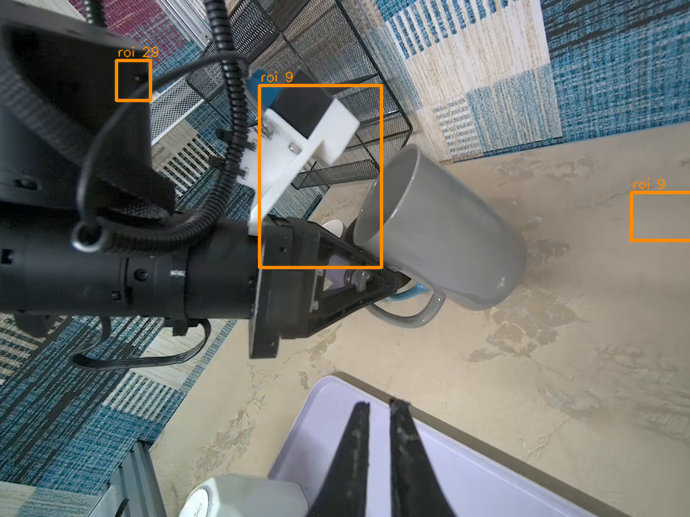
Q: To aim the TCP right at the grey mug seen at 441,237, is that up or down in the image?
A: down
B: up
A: B: up
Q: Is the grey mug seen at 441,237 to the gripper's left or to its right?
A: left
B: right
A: B: right
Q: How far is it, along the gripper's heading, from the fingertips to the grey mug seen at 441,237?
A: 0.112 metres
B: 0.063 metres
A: A: 0.112 metres
